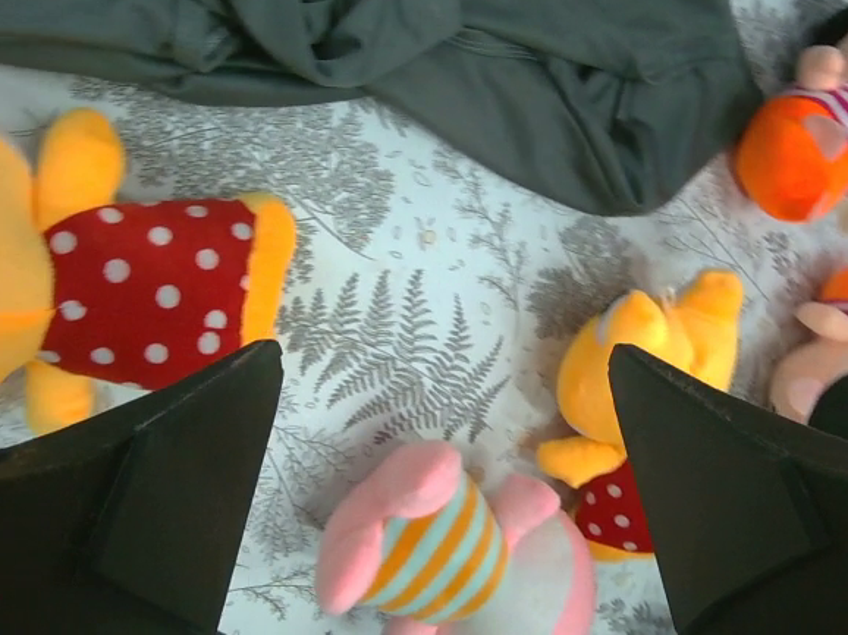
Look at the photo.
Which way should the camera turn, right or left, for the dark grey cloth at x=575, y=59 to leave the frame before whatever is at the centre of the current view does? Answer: left
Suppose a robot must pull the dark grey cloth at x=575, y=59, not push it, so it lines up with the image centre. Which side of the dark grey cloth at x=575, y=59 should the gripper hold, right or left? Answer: left
